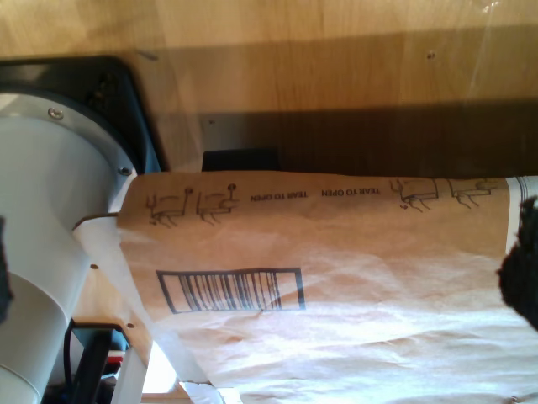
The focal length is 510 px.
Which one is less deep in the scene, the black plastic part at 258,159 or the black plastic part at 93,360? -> the black plastic part at 258,159
